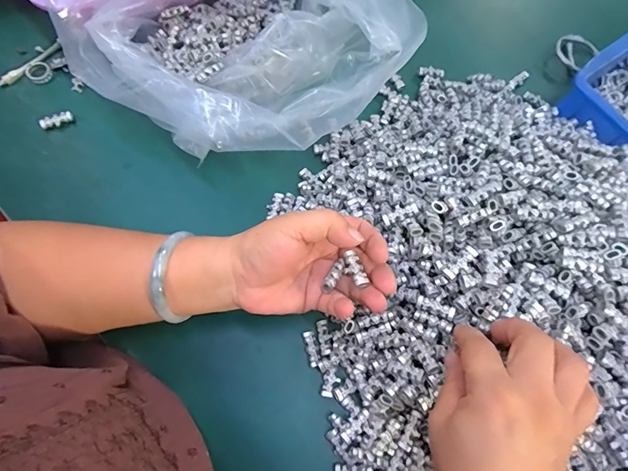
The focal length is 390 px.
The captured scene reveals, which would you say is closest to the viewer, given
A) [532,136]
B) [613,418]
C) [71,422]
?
[71,422]

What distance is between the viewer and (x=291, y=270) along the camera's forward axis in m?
0.276

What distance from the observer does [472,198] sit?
1.060 feet

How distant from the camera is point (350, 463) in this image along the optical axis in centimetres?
30.7

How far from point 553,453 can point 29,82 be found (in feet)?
1.776

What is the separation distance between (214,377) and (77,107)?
29.9cm

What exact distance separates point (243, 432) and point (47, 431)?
6.19 inches

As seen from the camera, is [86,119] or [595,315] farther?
[86,119]

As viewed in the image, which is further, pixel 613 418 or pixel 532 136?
pixel 532 136

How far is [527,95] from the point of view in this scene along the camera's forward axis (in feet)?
1.497

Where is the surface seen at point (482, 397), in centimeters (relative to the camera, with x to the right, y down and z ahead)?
(9.4, 9.1, 22.0)

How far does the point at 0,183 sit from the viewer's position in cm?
36.1

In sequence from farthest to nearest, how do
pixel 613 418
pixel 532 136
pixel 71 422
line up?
pixel 532 136 → pixel 613 418 → pixel 71 422

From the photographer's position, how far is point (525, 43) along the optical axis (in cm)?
52.7

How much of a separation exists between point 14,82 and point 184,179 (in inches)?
7.91

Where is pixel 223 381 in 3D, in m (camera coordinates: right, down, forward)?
(-0.077, 0.124, 0.330)

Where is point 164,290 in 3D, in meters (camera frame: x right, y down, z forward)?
(-0.104, 0.038, 0.269)

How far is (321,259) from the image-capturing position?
298 millimetres

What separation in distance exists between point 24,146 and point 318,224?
12.50 inches

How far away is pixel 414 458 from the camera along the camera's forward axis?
11.80 inches

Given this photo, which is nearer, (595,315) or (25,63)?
(595,315)

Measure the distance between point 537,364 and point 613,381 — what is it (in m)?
0.111

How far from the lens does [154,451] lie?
240 mm
